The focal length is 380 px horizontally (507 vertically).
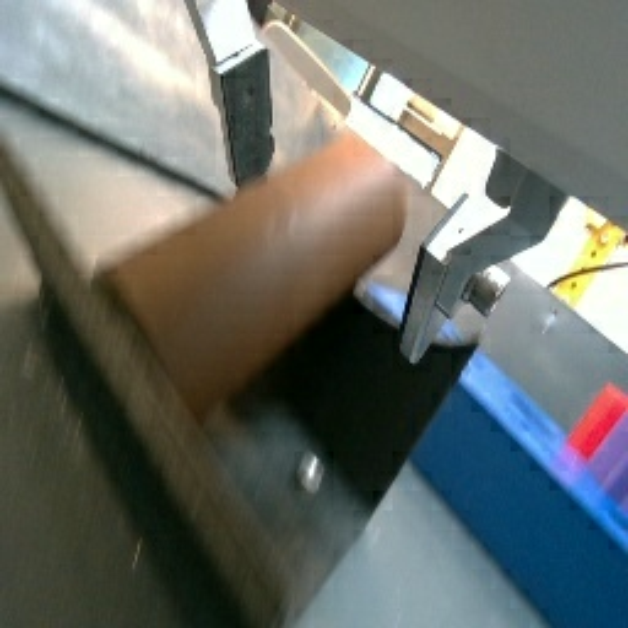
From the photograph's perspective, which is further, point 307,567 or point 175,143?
point 175,143

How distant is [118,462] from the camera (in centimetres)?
10.5

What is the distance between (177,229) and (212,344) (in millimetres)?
26

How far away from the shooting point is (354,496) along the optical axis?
15.3 centimetres

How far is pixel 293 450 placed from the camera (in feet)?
0.491

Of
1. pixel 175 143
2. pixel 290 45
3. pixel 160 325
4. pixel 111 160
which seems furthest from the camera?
pixel 290 45

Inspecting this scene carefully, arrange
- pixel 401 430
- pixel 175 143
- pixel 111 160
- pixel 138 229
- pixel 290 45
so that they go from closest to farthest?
pixel 401 430 < pixel 138 229 < pixel 111 160 < pixel 175 143 < pixel 290 45

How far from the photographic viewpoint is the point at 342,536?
0.133m

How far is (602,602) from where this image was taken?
18.7 centimetres

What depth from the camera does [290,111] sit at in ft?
1.823

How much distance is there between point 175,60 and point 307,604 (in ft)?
1.206

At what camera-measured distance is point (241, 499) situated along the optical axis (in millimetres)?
116

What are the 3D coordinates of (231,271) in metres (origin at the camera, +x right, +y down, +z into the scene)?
(-0.019, -0.008, 0.097)

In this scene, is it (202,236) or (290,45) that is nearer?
(202,236)

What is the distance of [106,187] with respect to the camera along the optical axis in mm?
235

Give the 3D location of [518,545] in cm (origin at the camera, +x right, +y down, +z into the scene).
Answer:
(11.4, 9.4, 20.4)

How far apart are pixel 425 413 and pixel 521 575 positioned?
0.394 feet

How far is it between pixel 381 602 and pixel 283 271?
95mm

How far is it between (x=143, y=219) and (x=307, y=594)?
0.195 m

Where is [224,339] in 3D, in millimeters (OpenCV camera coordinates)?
(-20, 5, 95)

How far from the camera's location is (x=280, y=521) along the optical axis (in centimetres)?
12.0

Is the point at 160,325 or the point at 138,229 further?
the point at 138,229

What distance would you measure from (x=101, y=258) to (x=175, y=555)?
11.8 cm
